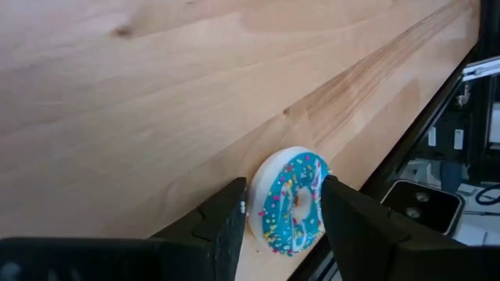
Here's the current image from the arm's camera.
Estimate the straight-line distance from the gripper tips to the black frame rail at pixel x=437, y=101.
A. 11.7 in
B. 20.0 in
A. 11.7 in
